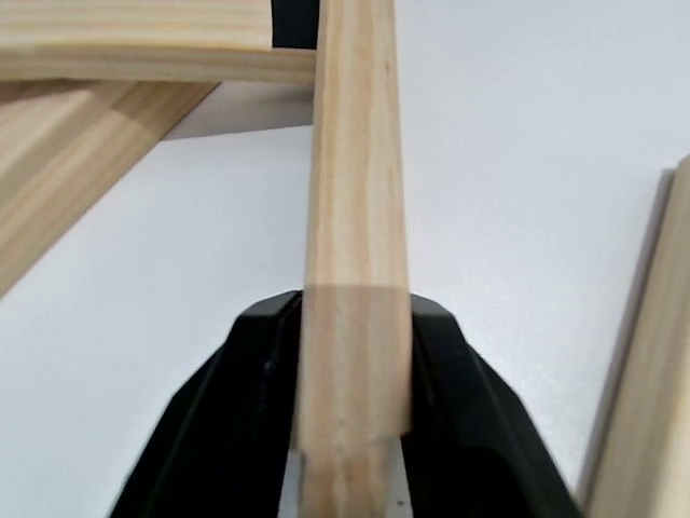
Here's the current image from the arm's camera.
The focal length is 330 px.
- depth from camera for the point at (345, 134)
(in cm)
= 9.0
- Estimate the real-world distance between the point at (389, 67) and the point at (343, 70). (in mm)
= 14
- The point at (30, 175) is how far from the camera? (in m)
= 0.119
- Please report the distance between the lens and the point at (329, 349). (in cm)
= 6.8
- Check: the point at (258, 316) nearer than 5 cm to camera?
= No
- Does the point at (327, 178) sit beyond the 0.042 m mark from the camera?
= Yes
